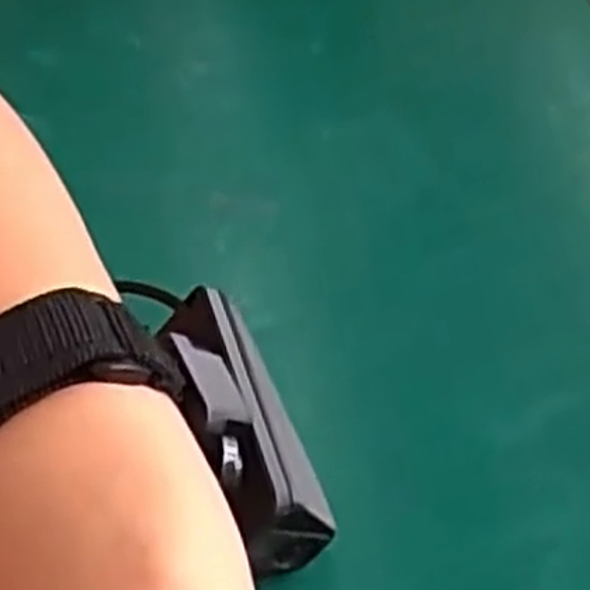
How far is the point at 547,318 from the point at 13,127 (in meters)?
0.170

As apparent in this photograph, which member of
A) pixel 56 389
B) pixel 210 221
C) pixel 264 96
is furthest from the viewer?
pixel 264 96

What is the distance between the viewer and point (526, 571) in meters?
0.267

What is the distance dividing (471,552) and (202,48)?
22.9cm

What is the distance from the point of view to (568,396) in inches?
11.85

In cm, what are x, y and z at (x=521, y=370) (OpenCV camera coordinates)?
(6.6, 2.1, 30.8)

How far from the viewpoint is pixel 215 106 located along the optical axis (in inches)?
15.46

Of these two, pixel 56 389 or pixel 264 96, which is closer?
pixel 56 389

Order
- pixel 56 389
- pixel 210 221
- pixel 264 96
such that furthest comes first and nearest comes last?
pixel 264 96 → pixel 210 221 → pixel 56 389

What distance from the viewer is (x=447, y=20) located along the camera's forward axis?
0.423 metres

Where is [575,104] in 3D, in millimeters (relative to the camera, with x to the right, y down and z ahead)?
(103, -70, 377)

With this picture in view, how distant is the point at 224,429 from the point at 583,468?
103mm

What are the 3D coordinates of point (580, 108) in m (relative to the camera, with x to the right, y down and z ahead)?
(0.105, -0.068, 0.376)

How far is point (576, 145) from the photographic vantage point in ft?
1.199

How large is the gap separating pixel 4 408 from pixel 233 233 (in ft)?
0.473

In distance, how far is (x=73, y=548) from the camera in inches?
7.90

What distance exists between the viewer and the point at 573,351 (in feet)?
1.028

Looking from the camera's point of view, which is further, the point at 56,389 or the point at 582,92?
the point at 582,92

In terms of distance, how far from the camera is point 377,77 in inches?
15.69

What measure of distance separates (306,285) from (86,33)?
0.157 meters

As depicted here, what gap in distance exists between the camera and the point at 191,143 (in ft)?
1.230
